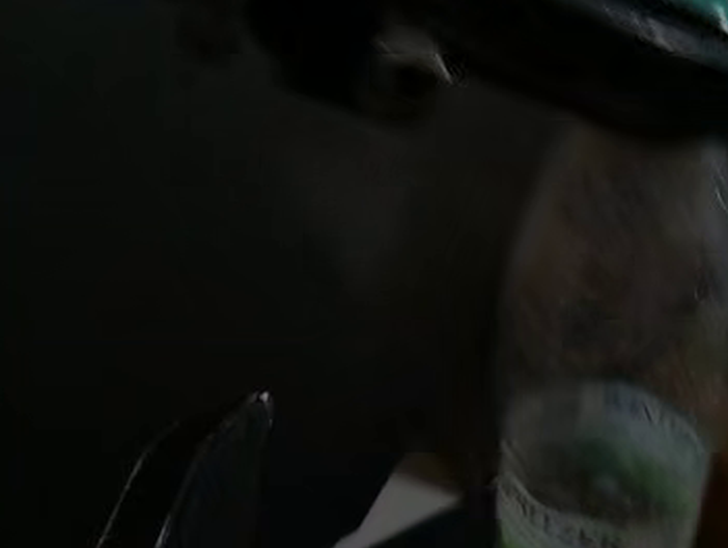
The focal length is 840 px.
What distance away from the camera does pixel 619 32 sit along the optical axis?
0.503ft

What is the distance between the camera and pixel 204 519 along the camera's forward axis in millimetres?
85

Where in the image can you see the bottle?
[596, 484]

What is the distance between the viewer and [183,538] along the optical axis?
0.082 metres

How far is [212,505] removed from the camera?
0.281ft
